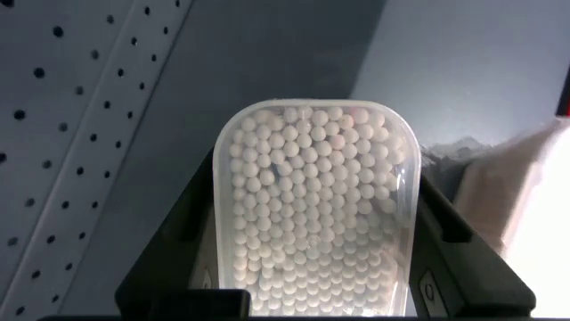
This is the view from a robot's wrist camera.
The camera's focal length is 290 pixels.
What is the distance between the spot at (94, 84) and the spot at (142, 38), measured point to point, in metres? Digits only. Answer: 0.052
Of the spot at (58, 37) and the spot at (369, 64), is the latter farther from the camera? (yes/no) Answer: Yes
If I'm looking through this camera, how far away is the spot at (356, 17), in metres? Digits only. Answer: 0.231
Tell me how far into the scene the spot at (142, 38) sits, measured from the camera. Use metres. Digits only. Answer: 0.221
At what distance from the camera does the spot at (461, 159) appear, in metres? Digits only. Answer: 0.200
